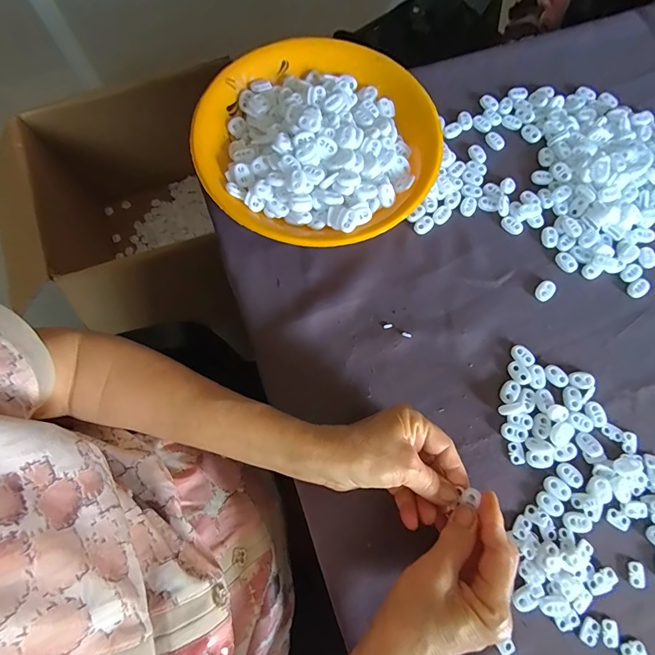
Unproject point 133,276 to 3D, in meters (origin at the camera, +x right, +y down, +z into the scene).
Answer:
(-0.328, -0.086, 0.667)

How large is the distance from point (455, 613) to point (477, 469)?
0.405 ft

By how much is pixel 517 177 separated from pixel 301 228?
0.821 ft

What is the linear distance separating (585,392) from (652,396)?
0.220 ft

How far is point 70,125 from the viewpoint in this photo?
0.793 m

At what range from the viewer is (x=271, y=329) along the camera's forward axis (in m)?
0.365

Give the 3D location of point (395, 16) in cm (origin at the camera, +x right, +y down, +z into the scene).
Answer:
(12.5, -56.9, 72.1)

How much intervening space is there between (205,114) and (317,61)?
14.2cm

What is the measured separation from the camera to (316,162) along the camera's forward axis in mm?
379

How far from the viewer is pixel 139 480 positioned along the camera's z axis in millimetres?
290

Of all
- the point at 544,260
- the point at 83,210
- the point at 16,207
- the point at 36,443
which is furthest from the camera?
the point at 83,210

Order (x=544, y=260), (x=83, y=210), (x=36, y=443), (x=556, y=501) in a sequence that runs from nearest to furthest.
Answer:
(x=36, y=443) < (x=556, y=501) < (x=544, y=260) < (x=83, y=210)

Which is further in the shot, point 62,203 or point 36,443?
point 62,203

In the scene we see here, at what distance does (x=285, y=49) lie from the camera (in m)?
0.434

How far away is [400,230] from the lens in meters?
0.405

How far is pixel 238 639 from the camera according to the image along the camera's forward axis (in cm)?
28.3

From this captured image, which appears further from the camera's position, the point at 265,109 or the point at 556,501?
the point at 265,109

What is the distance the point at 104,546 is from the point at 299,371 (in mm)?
188

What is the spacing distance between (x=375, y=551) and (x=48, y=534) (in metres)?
0.232

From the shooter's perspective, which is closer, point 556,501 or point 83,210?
point 556,501

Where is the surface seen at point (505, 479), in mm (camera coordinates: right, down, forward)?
(154, 132, 342)

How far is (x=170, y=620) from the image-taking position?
236 millimetres

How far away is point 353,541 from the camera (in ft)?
1.067
